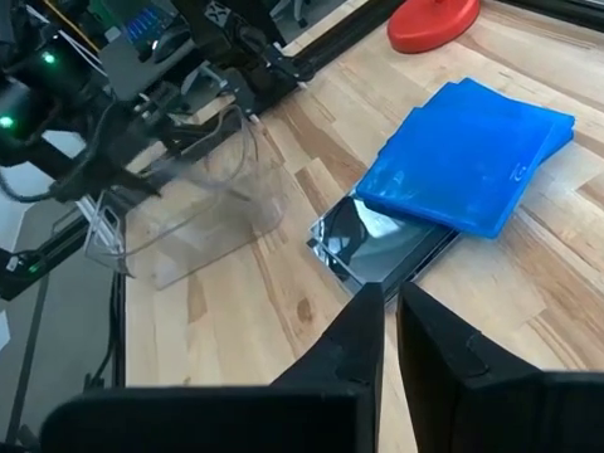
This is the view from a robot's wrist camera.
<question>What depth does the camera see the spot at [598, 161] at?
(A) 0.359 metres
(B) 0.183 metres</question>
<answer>(A)</answer>
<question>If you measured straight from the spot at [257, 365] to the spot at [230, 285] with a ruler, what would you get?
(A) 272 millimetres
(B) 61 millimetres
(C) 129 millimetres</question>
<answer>(C)</answer>
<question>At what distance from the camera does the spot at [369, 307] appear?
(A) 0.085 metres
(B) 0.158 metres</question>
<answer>(A)</answer>
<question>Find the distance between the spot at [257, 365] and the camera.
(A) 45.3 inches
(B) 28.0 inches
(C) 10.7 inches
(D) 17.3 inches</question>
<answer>(D)</answer>
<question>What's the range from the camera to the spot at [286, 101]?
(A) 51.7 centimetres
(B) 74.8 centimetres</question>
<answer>(B)</answer>
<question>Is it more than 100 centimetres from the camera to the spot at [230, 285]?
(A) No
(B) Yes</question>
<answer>(A)</answer>
